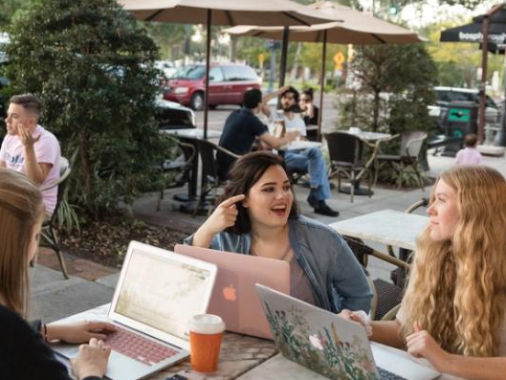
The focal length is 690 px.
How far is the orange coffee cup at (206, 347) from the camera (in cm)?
196.1
